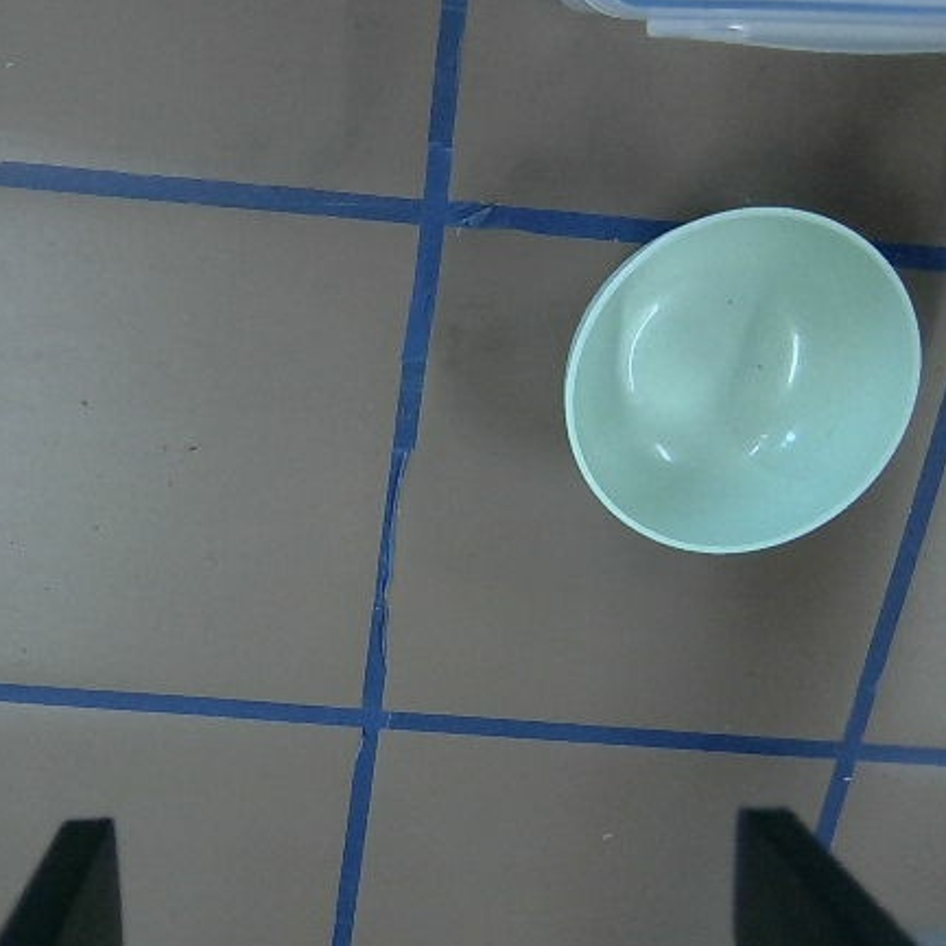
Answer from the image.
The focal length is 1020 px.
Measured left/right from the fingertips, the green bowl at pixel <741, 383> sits 6.2 inches right.
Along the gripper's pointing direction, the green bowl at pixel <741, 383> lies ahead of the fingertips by 11.2 inches.
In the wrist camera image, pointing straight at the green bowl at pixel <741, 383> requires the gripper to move up.
